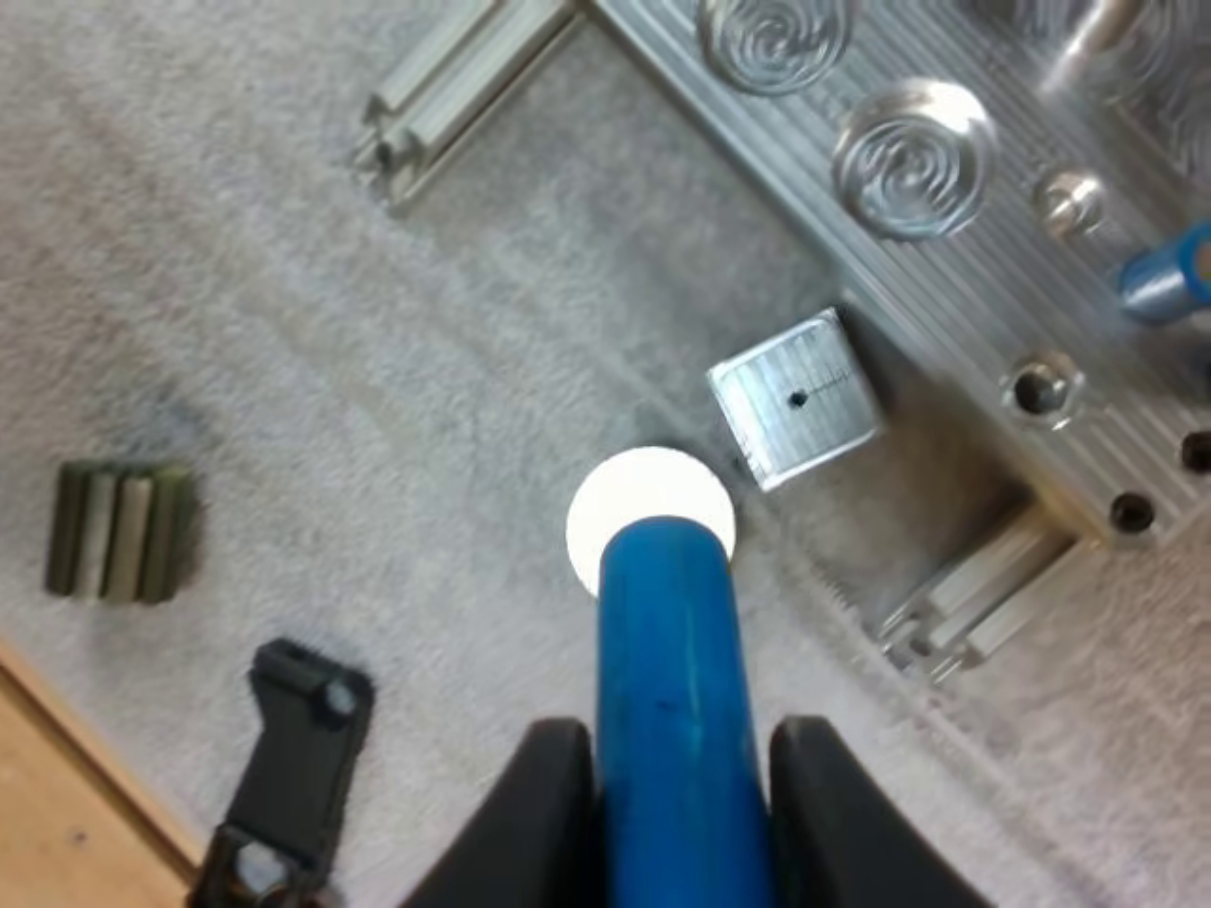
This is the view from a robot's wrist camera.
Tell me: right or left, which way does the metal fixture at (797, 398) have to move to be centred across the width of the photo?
left
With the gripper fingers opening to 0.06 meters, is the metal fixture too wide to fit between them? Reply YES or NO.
NO.
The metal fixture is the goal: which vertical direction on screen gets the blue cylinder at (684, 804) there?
up
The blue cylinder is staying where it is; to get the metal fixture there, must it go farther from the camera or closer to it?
closer
